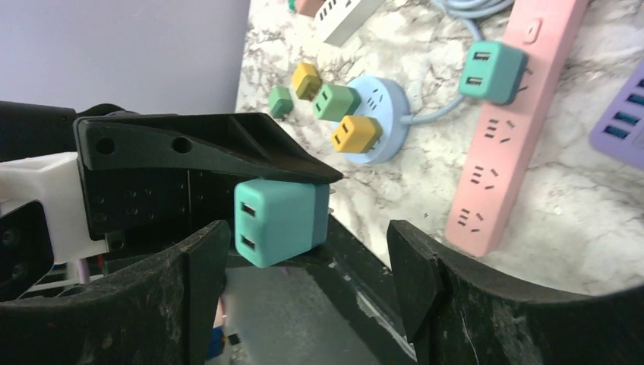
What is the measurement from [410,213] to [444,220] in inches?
1.81

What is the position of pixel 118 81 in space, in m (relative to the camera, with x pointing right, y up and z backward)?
(-0.434, 0.216, -0.685)

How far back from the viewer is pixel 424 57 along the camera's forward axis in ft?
1.20

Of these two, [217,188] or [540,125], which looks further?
[540,125]

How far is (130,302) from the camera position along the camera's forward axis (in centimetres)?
7.1

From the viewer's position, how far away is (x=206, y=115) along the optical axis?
18.6 cm

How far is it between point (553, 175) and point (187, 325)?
291 millimetres

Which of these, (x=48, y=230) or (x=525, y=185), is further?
(x=525, y=185)

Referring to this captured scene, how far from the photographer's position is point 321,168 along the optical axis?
0.17 m

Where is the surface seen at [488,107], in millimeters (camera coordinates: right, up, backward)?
(141, 66, -282)

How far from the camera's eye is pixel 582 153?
0.25 meters

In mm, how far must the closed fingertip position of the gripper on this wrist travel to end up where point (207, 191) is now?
89

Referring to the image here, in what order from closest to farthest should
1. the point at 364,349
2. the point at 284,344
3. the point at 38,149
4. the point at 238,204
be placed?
the point at 238,204, the point at 38,149, the point at 364,349, the point at 284,344

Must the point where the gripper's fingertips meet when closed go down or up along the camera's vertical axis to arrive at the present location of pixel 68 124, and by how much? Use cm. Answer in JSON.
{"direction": "up", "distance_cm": 5.8}

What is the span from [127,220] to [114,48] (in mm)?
642

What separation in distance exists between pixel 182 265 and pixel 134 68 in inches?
29.25

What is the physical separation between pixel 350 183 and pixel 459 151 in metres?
0.17

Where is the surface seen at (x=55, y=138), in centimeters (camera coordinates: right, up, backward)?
(-16.8, 2.9, -20.4)

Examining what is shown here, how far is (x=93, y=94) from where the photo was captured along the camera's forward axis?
2.204ft

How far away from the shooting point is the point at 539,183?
27.9 centimetres

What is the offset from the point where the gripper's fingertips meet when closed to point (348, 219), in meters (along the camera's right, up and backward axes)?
(0.042, -0.032, -0.336)

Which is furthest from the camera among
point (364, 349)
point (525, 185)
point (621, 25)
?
point (364, 349)

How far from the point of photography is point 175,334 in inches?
3.64

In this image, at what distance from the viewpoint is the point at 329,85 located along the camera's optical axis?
0.39m

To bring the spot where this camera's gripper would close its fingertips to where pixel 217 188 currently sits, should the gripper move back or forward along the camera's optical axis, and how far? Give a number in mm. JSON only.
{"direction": "forward", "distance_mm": 60}

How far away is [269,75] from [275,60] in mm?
33
